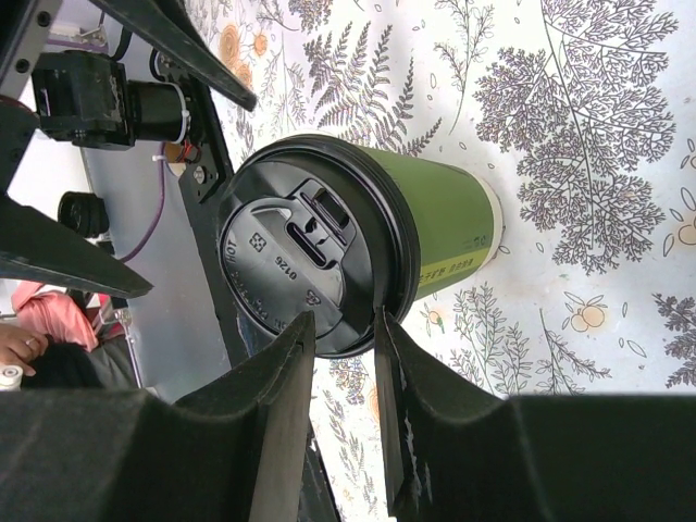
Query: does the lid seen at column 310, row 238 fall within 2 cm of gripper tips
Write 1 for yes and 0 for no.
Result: 0
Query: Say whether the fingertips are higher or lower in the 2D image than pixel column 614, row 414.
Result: higher
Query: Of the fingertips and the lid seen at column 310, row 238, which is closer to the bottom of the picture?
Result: the fingertips
